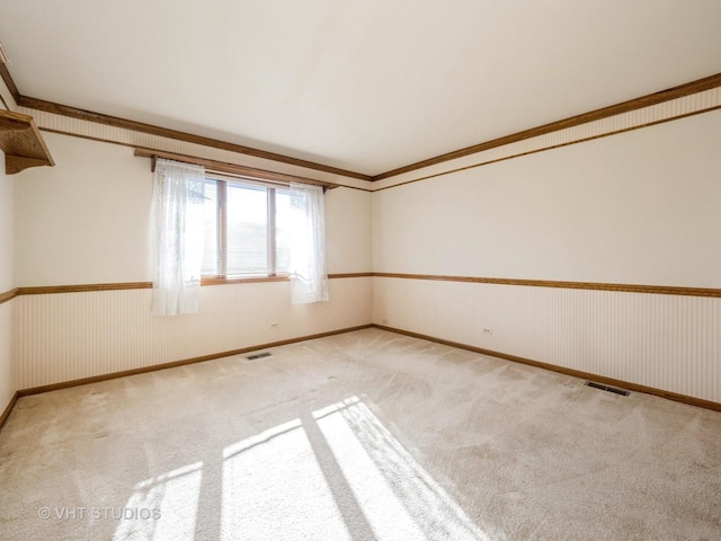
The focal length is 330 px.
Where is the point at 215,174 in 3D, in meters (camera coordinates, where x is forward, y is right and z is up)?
(3.90, -1.71, 1.14)

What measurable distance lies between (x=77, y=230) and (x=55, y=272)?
1.37 ft

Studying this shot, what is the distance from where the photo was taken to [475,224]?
4.16 meters

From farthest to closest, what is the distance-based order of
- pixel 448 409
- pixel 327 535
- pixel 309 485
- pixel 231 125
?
pixel 231 125, pixel 448 409, pixel 309 485, pixel 327 535

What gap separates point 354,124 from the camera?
3.41 meters

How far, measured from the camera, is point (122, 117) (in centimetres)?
320

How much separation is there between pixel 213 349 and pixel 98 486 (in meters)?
2.23

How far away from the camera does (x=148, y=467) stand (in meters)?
1.88

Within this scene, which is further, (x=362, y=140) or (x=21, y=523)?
(x=362, y=140)

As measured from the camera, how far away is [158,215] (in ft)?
11.3

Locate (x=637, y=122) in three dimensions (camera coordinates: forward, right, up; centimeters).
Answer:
(292, 245, 131)

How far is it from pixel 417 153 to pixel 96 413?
427cm

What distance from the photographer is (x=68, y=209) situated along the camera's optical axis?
3.04 m

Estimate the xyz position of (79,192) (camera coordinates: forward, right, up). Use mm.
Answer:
(3086, -2631, 733)

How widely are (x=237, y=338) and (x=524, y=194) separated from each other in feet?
12.5

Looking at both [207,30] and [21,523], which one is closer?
[21,523]

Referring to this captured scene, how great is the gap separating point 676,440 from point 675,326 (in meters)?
1.06

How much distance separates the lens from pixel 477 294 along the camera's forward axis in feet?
13.7

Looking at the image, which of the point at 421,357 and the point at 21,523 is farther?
the point at 421,357

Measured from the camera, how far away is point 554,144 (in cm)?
343

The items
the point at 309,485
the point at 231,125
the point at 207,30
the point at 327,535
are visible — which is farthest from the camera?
the point at 231,125

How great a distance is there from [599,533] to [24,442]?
328 cm

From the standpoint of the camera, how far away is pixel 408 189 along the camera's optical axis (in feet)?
16.4
